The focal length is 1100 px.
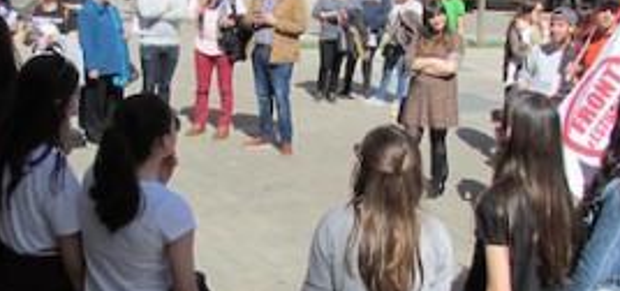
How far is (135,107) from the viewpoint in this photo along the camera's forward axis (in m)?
3.02

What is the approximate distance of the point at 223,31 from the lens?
10.1 metres

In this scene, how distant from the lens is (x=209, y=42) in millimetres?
10098

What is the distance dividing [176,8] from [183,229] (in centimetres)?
708

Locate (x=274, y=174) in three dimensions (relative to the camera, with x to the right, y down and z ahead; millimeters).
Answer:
(-303, 243, 9195)

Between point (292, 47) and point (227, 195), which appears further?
point (292, 47)

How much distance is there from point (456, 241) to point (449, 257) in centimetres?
468

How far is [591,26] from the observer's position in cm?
803

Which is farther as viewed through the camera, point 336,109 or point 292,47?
point 336,109

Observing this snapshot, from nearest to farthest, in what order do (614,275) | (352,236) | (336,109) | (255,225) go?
1. (352,236)
2. (614,275)
3. (255,225)
4. (336,109)

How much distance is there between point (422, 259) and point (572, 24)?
626cm

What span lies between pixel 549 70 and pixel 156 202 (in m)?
6.22

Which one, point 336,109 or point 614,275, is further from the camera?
point 336,109

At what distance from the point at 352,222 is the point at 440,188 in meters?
5.93

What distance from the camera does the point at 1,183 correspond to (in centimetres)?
333

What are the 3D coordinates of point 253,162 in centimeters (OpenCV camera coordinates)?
(-50, 15, 956)

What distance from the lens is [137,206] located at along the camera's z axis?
2961 millimetres

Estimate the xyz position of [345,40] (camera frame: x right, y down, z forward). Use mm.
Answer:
(420, -1245, 13028)

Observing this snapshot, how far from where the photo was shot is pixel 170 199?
3.02 meters

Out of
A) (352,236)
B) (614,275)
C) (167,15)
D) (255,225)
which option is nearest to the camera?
(352,236)

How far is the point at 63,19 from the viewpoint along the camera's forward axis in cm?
924

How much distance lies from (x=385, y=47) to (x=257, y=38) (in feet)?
11.3

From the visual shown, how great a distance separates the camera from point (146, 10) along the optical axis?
32.1 ft
